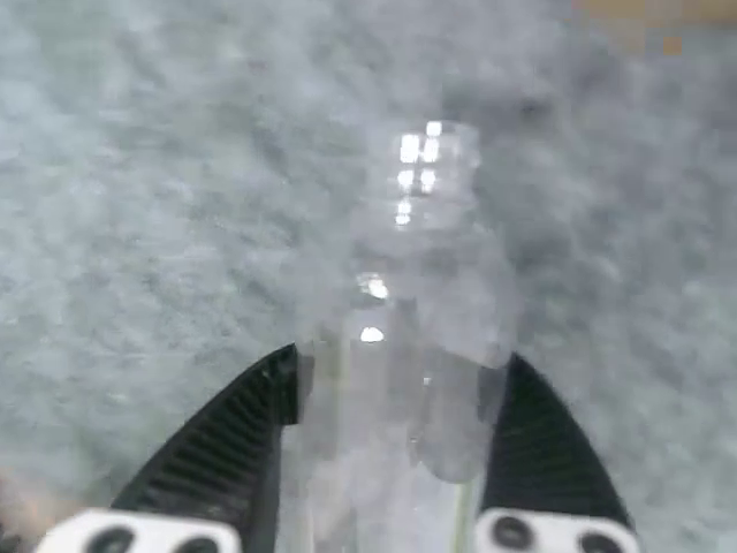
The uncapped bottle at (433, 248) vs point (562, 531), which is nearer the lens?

Point (562, 531).

